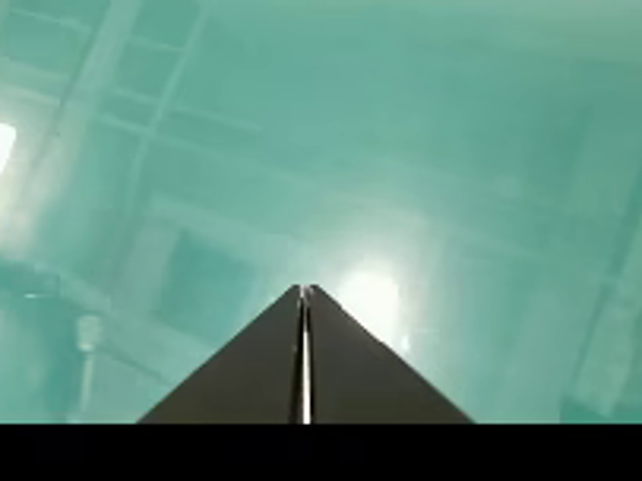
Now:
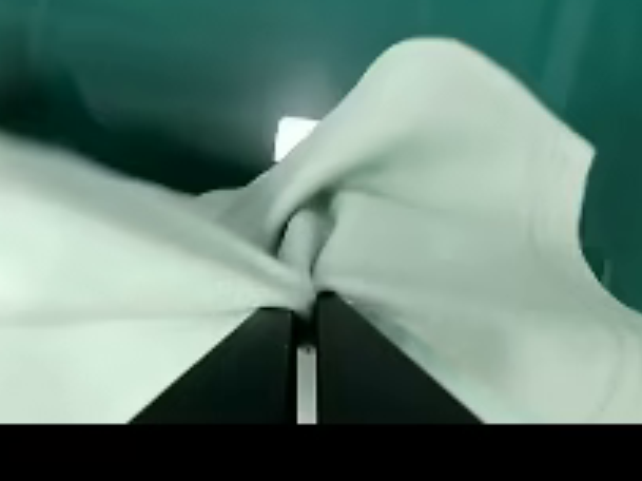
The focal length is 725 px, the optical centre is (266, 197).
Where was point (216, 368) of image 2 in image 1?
on the gripper
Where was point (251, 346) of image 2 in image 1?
on the gripper
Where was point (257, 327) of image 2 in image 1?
on the gripper
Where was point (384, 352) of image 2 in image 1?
on the gripper
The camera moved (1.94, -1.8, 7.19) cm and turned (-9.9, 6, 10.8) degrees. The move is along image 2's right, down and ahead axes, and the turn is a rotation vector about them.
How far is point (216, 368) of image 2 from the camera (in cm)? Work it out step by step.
In image 1: it moves with the camera, so can't triangulate
Estimated depth ≈ 12.1 cm
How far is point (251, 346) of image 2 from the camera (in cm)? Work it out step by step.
In image 1: it moves with the camera, so can't triangulate
Estimated depth ≈ 13.1 cm
